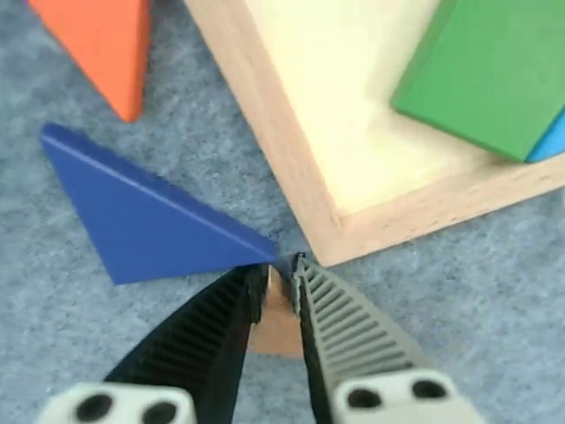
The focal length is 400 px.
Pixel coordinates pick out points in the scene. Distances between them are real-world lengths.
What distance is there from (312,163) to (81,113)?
0.055 metres

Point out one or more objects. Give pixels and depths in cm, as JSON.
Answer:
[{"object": "grey carpet", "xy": [494, 292], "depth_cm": 12.4}, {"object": "orange triangle", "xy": [101, 40], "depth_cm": 7.6}, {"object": "square wooden tray", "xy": [331, 225], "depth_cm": 10.2}, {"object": "light blue triangle", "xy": [552, 142], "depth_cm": 9.2}, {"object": "dark blue triangle", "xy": [151, 222], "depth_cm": 10.0}, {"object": "green square", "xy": [490, 74], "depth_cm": 8.2}]

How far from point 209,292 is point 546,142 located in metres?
0.090

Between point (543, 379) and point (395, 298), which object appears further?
point (543, 379)

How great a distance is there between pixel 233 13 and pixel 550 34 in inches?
2.43

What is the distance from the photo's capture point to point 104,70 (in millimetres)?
79

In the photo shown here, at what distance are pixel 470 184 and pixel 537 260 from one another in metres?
0.038

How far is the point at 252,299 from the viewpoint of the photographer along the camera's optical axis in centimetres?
11.3

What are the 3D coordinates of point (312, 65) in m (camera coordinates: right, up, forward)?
(0.006, 0.032, 0.086)

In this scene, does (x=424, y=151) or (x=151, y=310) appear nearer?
(x=424, y=151)

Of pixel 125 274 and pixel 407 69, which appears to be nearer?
pixel 407 69

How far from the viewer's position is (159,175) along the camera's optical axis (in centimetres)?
10.2

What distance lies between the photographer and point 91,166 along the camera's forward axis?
0.091m

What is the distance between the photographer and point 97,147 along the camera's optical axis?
9.5 centimetres

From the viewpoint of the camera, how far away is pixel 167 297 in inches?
4.90

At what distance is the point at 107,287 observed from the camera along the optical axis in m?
0.122

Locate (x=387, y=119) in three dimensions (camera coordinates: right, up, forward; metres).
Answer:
(0.025, 0.022, 0.094)

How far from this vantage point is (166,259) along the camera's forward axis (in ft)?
0.349
